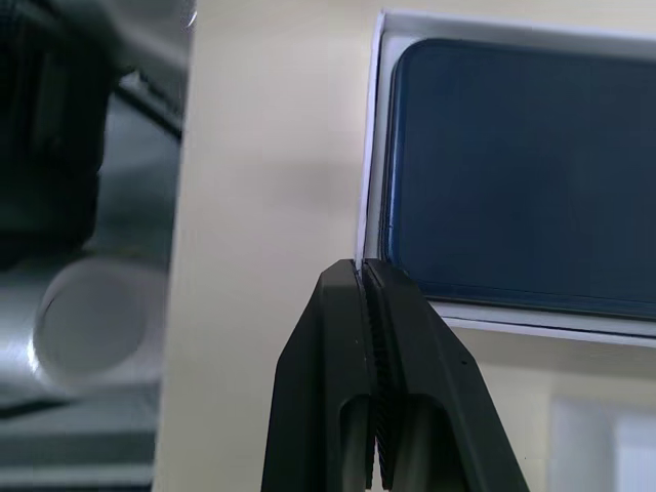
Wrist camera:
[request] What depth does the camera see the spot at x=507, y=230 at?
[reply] It's about 9.8 cm away.
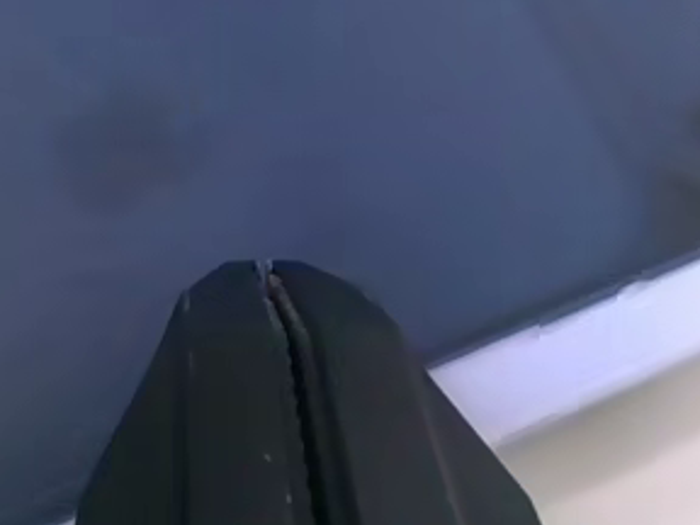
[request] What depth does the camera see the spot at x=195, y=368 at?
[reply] It's about 7.3 cm away.
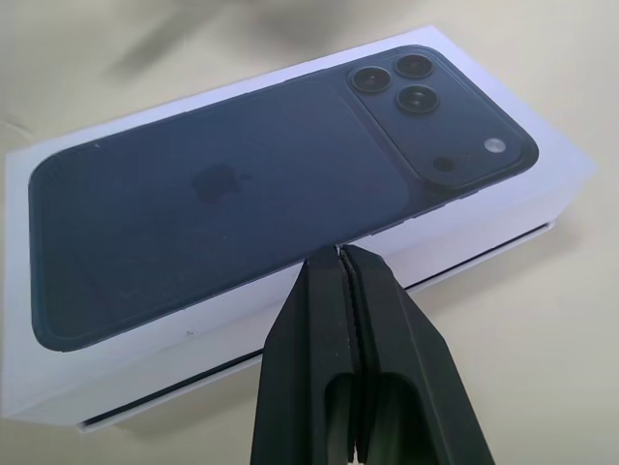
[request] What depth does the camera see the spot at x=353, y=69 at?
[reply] It's about 14.0 cm away.
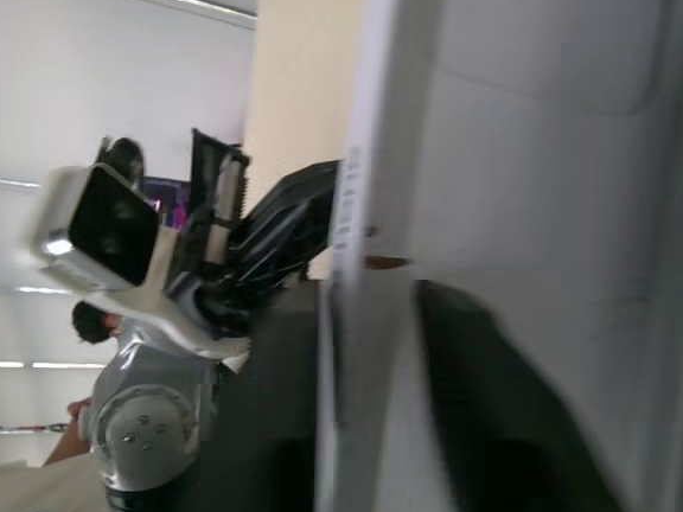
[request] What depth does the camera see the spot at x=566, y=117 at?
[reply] It's about 10.9 cm away.
